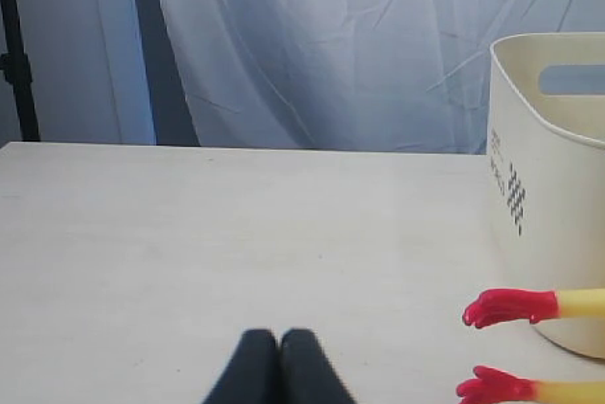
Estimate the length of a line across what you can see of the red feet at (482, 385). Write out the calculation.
True span ≈ 3.8 cm
Endpoints: (457, 390), (525, 379)
Span in pixels = √((525 - 457)² + (390 - 379)²) = 69 px
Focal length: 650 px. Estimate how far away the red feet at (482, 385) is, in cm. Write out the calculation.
Distance from the camera = focal length · true span / span in pixels = 650 · 3.8 / 69 = 35.8 cm
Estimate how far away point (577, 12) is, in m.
0.72
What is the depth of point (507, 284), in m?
0.47
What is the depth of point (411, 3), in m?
0.76
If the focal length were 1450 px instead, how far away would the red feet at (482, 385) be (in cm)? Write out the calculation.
Distance from the camera = focal length · true span / span in pixels = 1450 · 3.8 / 69 = 79.9 cm
